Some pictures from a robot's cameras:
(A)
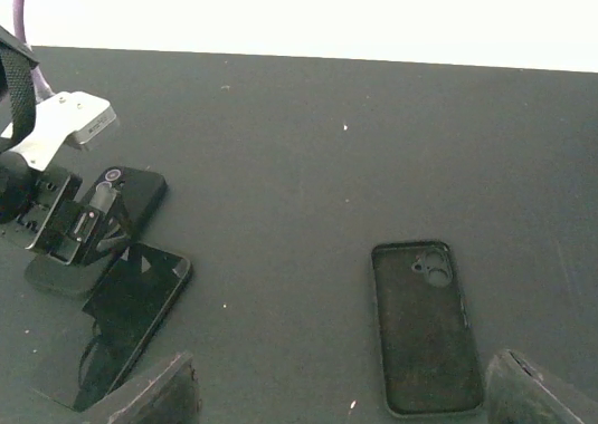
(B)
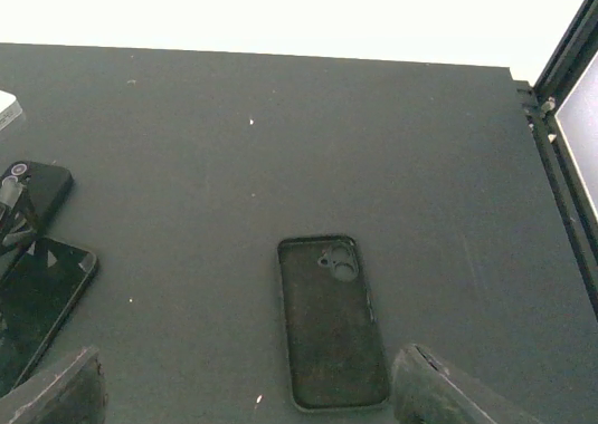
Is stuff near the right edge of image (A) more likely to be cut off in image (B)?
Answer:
No.
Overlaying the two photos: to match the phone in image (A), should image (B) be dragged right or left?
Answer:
Right.
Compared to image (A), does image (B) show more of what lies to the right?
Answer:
Yes.
